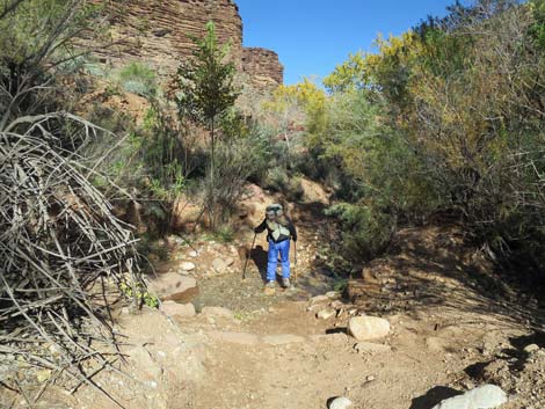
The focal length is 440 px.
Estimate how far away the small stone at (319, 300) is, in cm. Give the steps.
Edge pixels: (309, 301), (330, 298)
True span ≈ 29.4 cm
Apparent span = √((330 − 309)² + (301 − 298)²) = 21 px
Distance = focal length × true span ÷ apparent span = 440 × 29.4 ÷ 21 = 616.0 cm
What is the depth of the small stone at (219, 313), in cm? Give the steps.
Edge pixels: (201, 310), (233, 314)
True span ≈ 39.9 cm
Apparent span = √((233 − 201)² + (314 − 310)²) = 32 px
Distance = focal length × true span ÷ apparent span = 440 × 39.9 ÷ 32 = 548.6 cm
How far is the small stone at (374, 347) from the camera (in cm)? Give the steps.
Edge pixels: (353, 347), (390, 347)
True span ≈ 36.2 cm
Apparent span = 390 − 353 = 37 px
Distance = focal length × true span ÷ apparent span = 440 × 36.2 ÷ 37 = 430.5 cm
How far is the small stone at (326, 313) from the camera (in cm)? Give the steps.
Edge pixels: (315, 314), (335, 313)
True span ≈ 25.8 cm
Apparent span = √((335 − 315)² + (314 − 313)²) = 20 px
Distance = focal length × true span ÷ apparent span = 440 × 25.8 ÷ 20 = 567.6 cm
